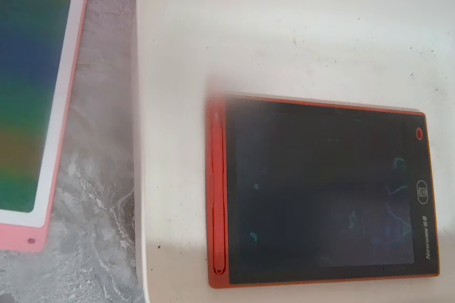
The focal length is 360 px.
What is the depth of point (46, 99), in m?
0.260
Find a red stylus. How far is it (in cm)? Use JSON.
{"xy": [219, 192], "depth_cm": 28.1}
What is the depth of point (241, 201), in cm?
28.4
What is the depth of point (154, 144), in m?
0.276
